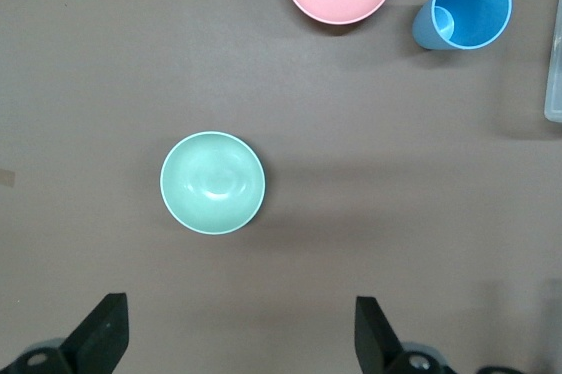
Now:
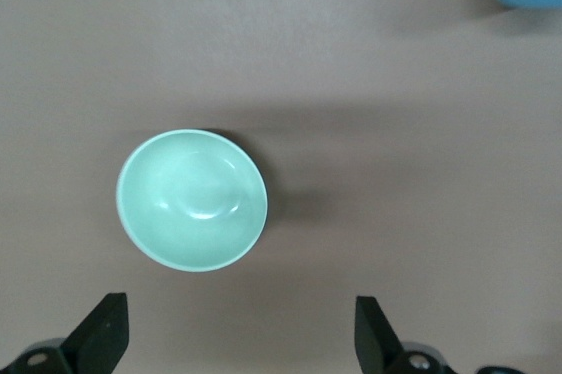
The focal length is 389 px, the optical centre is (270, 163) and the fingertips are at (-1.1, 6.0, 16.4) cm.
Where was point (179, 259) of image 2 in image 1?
[201, 226]
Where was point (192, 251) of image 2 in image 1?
[210, 220]
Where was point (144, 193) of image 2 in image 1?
[178, 179]
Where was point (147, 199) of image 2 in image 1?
[180, 183]
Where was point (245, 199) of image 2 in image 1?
[249, 183]
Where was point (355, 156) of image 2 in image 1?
[328, 153]
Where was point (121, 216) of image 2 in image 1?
[162, 193]
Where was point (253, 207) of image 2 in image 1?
[255, 189]
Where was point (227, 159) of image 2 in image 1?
[237, 155]
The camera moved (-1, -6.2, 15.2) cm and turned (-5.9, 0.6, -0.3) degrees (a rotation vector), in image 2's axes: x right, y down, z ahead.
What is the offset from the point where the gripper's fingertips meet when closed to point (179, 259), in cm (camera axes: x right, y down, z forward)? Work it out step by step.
Same point in image 1: (201, 226)
Lens distortion: small
With the camera's turn undone = (201, 226) rotated by (5.9, -0.6, 0.3) degrees = (197, 185)
Disparity in y = 185 - 259 = -74 px
Pixels from centre = 185 - 163 = 22 px
Depth = (focal length · move down - pixels from centre · move ahead) / disparity = (389 · (-6.2) - 22 · 15.2) / (-74) = (-2411.8 - 334.4) / (-74) = -2746.2 / (-74) = 37.1 cm
Right of the camera = (x - centre x) · depth / focal length = (179 - 270) · 37.1 / 389 = -8.7 cm
Down from the camera = (y - centre y) · depth / focal length = (259 - 163) · 37.1 / 389 = 9.2 cm
Offset = (right, down, depth) - fingertips = (-8.7, 9.2, 37.1) - (-1.1, 6.0, 16.4) = (-7.6, 3.2, 20.7) cm
If I closed now, would that point be between the fingertips? no
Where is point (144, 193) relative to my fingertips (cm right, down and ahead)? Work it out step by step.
Same point in image 1: (178, 179)
Lens distortion: small
With the camera's turn undone = (178, 179) rotated by (5.9, -0.6, 0.3) degrees = (174, 138)
Disparity in y = 138 - 193 = -55 px
Pixels from centre = 138 - 163 = -25 px
Depth = (focal length · move down - pixels from centre · move ahead) / disparity = (389 · (-6.2) - (-25) · 15.2) / (-55) = (-2411.8 - (-380)) / (-55) = -2031.8 / (-55) = 36.9 cm
Right of the camera = (x - centre x) · depth / focal length = (144 - 270) · 36.9 / 389 = -12.0 cm
Down from the camera = (y - centre y) · depth / focal length = (193 - 163) · 36.9 / 389 = 2.8 cm
Offset = (right, down, depth) - fingertips = (-12.0, 2.8, 36.9) - (-1.1, 6.0, 16.4) = (-10.9, -3.2, 20.5) cm
If I closed now, would that point be between the fingertips? no
